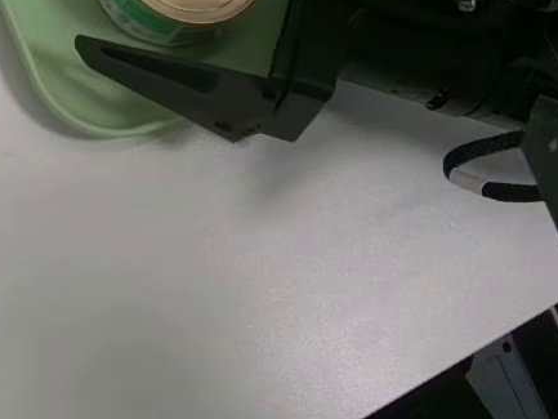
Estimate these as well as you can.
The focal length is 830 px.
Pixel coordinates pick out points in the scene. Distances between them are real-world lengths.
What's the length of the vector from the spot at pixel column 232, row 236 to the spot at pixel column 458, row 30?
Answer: Close to 11.8 centimetres.
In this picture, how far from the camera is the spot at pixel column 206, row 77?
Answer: The camera is 30.8 centimetres from the spot at pixel column 206, row 77.
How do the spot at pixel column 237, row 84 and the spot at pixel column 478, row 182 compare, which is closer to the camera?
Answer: The spot at pixel column 237, row 84 is the nearer one.
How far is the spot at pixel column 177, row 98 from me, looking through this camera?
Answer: Estimated at 31.1 centimetres.
